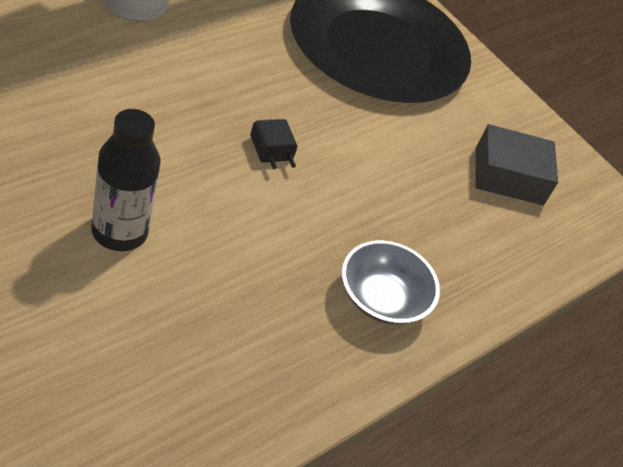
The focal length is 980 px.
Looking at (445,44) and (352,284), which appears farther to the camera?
(445,44)

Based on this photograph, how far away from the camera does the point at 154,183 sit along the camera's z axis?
2.546 ft

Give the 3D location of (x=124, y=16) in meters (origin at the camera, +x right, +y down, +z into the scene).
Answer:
(-0.190, -0.222, 1.003)

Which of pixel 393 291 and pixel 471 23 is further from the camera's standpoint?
pixel 471 23

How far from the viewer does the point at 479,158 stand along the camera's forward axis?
984 mm

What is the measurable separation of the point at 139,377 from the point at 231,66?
1.250 feet

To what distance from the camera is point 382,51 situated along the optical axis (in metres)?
1.071

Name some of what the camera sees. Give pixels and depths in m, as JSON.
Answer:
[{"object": "block", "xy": [515, 165], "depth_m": 0.954}, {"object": "charger", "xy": [273, 141], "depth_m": 0.913}, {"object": "plate", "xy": [384, 46], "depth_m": 1.077}, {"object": "bottle", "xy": [126, 183], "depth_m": 0.757}]

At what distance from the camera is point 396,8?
1.121m

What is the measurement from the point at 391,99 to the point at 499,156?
12.9 cm

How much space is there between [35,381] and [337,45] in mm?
511

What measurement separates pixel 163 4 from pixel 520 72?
1.728 metres

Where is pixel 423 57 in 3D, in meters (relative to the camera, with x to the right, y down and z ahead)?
(0.124, -0.195, 1.081)

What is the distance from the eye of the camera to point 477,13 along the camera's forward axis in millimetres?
2705

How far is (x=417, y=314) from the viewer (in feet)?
2.728

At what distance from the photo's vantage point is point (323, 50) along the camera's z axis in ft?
3.402

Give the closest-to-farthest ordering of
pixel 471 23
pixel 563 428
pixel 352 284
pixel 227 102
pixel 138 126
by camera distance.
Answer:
1. pixel 138 126
2. pixel 352 284
3. pixel 227 102
4. pixel 563 428
5. pixel 471 23

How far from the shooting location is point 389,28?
1101mm
